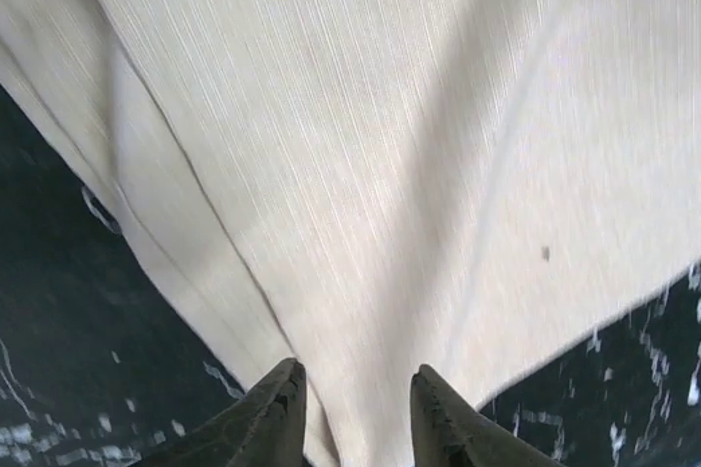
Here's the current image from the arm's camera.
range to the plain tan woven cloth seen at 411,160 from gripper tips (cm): 9.3
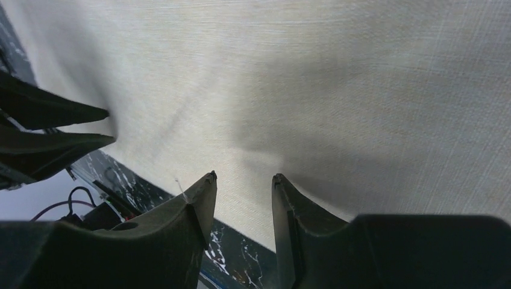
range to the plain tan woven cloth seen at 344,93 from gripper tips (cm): 7.3
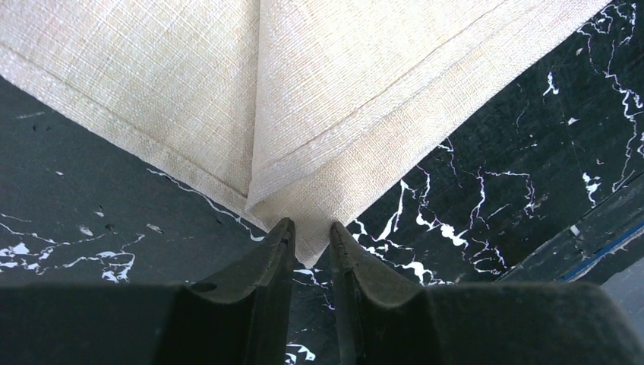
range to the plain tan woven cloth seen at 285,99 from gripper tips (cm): 5.7
